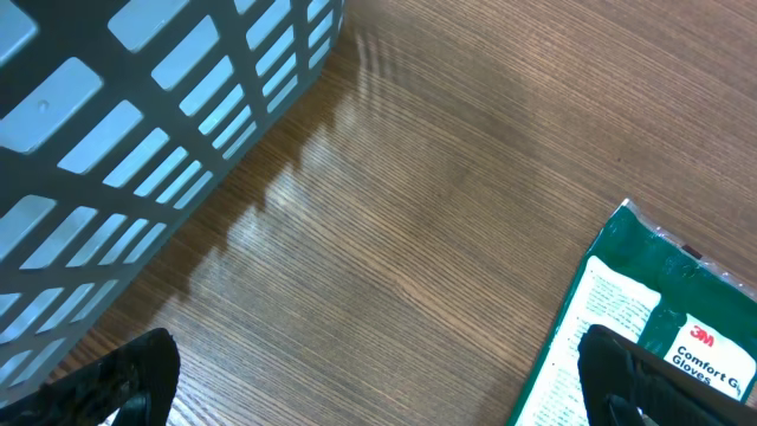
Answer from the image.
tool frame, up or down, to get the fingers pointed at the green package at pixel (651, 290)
down
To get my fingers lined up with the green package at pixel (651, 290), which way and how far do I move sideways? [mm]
right 183 millimeters
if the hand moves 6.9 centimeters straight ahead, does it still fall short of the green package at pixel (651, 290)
yes
